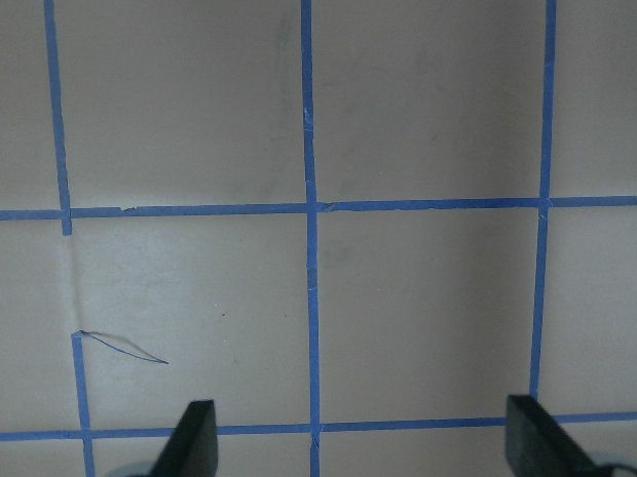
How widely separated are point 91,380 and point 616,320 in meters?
0.565

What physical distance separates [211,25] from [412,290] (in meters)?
0.331

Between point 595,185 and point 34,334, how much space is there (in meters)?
0.601

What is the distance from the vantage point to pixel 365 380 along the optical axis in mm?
514

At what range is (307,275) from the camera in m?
0.495

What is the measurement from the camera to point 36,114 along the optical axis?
0.466 m

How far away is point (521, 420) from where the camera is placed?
0.133 metres

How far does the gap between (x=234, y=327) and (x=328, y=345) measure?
10.0cm

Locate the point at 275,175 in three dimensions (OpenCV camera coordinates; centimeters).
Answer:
(-4.3, -6.3, 47.9)

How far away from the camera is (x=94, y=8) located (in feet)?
1.482

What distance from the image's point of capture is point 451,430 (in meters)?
0.525

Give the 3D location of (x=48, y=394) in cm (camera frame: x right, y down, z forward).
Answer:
(-28.7, 16.7, 51.0)

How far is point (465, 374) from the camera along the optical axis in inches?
20.29

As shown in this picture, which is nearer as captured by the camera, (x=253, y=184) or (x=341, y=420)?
(x=253, y=184)

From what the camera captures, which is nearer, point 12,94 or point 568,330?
point 12,94

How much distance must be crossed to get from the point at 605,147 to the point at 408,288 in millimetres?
246

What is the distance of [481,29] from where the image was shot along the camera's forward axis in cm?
46.1

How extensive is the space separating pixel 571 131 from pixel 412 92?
0.167m

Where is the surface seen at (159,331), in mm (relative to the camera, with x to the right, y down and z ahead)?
(-166, 98, 502)

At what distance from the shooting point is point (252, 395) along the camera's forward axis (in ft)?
1.688
